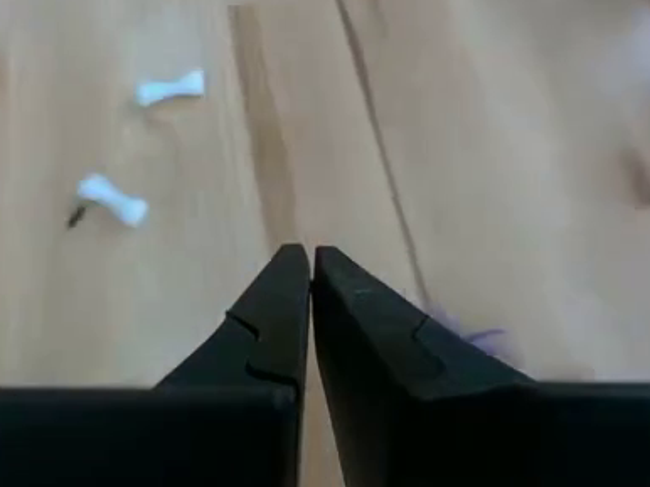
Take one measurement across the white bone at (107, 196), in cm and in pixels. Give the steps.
True span ≈ 2.5 cm
Edge pixels: (83, 182), (144, 218)
Span in the image = sqrt((144 - 83)^2 + (218 - 182)^2) = 71 px
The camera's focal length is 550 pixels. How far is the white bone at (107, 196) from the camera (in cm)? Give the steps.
Distance from the camera = focal length * true span / span in the image = 550 * 2.5 / 71 = 19.4 cm
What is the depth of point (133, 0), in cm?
22.2
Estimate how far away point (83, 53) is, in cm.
21.2
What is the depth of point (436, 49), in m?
0.206
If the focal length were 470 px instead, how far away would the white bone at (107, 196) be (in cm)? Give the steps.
Distance from the camera = focal length * true span / span in the image = 470 * 2.5 / 71 = 16.5 cm
